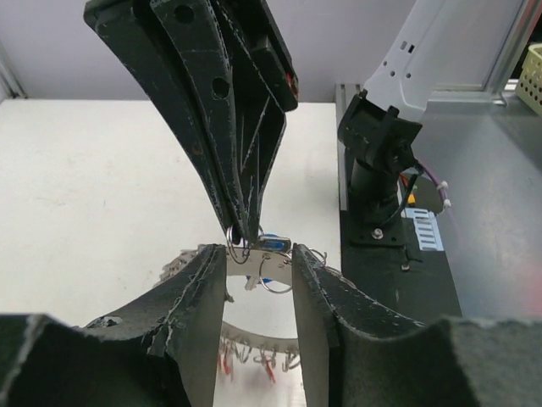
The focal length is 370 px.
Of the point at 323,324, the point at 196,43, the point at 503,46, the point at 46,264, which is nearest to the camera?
the point at 323,324

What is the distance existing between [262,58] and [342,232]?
336 mm

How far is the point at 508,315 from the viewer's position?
40.4 centimetres

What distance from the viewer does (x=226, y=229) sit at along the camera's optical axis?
0.20 meters

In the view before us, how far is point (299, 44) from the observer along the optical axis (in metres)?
0.68

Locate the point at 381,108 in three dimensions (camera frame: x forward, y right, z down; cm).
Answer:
(42.1, 12.5, -10.8)

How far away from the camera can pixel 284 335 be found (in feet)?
1.30

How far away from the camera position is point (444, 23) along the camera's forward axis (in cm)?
36.4

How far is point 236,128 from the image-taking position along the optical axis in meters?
0.19

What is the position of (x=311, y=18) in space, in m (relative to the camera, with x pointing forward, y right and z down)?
(0.649, 0.070, -0.326)

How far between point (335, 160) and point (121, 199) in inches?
13.13

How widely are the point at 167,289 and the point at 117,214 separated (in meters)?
0.47

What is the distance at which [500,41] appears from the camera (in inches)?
24.98

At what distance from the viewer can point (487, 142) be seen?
605 millimetres

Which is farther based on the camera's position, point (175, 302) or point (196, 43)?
point (196, 43)

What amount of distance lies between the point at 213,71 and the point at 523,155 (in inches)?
23.45

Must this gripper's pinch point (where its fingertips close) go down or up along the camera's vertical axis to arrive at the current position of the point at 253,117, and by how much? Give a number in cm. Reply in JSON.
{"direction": "up", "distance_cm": 6.6}

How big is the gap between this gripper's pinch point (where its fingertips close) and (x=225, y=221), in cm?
4.8

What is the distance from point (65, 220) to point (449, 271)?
51.9cm

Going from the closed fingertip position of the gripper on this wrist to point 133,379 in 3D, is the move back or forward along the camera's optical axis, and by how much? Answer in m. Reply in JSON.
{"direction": "back", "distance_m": 0.097}

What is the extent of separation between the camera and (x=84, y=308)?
0.43 m

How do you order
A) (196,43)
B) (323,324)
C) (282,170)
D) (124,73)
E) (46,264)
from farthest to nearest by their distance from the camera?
(124,73) → (282,170) → (46,264) → (196,43) → (323,324)

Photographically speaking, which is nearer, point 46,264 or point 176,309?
point 176,309

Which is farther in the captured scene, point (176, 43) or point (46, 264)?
point (46, 264)

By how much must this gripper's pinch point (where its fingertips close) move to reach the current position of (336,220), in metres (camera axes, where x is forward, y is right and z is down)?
(0.353, 0.094, 0.003)

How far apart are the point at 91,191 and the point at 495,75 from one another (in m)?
0.72

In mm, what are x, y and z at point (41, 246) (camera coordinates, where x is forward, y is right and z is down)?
(490, -314, 58)
